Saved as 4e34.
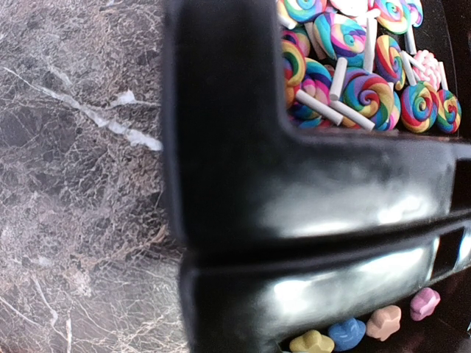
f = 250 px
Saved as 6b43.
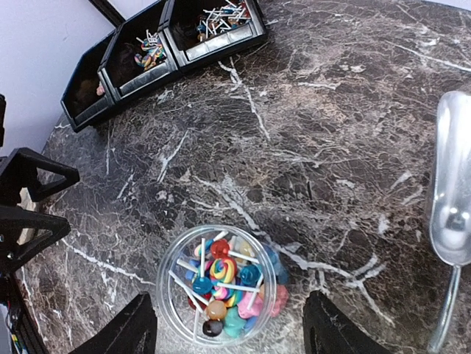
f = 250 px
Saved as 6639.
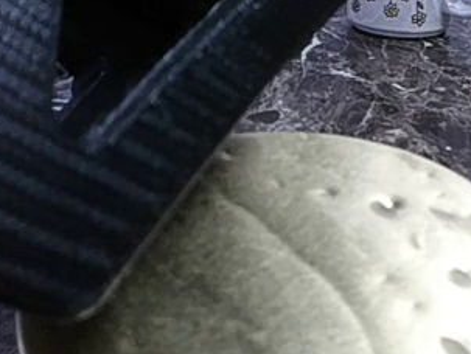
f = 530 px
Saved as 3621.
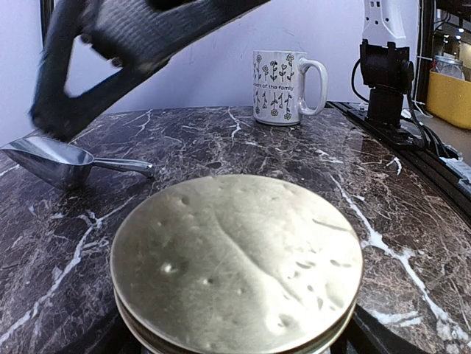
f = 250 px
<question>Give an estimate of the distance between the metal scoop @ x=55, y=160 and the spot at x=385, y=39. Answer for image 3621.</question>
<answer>45.0 cm</answer>
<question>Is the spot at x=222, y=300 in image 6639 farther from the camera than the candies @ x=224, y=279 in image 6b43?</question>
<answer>No</answer>
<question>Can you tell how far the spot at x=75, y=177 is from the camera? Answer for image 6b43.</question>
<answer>24.9 cm</answer>
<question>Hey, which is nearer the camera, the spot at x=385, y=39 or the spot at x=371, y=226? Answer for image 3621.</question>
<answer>The spot at x=371, y=226</answer>
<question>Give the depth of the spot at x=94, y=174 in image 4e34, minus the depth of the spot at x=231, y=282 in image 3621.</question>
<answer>4.6 cm</answer>
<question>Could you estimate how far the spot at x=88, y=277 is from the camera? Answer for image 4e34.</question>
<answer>11.4 cm</answer>
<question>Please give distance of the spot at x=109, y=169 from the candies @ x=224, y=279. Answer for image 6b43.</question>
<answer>26.3 cm</answer>
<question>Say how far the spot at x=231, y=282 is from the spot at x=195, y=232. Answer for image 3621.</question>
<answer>2.1 cm</answer>
